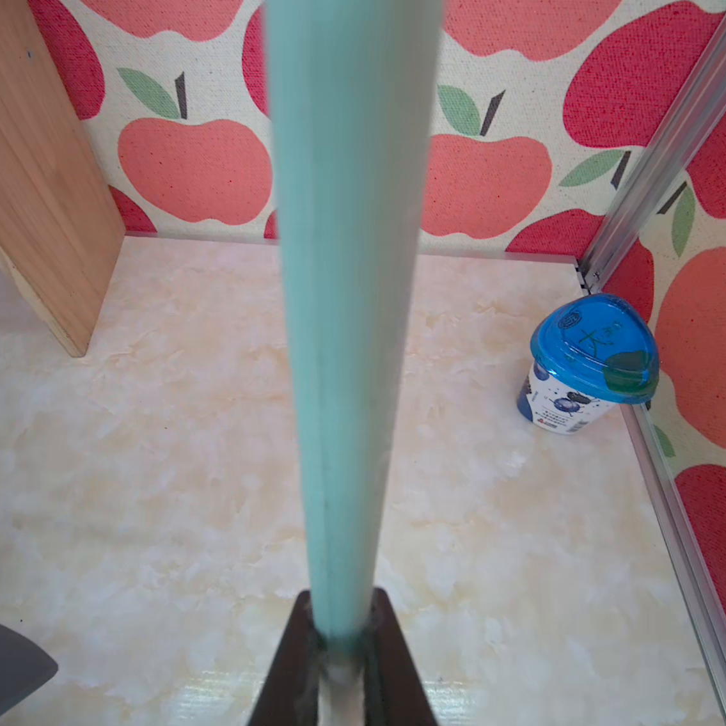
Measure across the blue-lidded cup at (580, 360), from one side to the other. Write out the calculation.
True size ~ 9.3 cm
Edges: (558, 309), (603, 412)
Size in pixels = sqrt((603 - 558)**2 + (412 - 309)**2) = 112 px
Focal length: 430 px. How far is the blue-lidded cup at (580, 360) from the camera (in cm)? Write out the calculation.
Depth = focal length * true size / size in pixels = 430 * 9.3 / 112 = 35.7 cm
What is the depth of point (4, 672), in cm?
22.0
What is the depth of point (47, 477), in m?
0.392
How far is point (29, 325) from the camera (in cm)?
48.5
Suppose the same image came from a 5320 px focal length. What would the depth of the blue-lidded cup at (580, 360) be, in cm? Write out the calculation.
Depth = focal length * true size / size in pixels = 5320 * 9.3 / 112 = 441.8 cm
